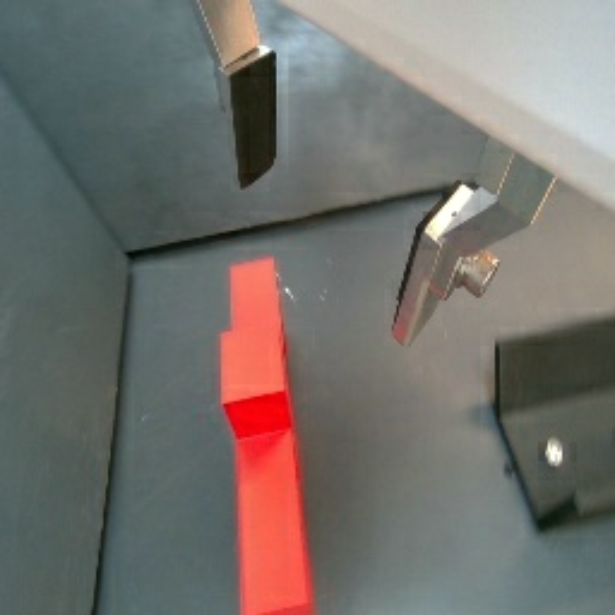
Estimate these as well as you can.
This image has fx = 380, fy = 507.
Q: Now determine: the spot at (164, 126) or the spot at (351, 527), which is farther from the camera? Format: JSON
A: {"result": "spot at (164, 126)"}
Q: Find the difference in distance from the camera, the spot at (392, 493) versus the spot at (277, 582). Answer in cm. Roughly is fine. Format: JSON
A: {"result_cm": 8}
Q: The spot at (366, 594) is how far from the camera in cm? Roughly is fine. Format: JSON
A: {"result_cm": 22}
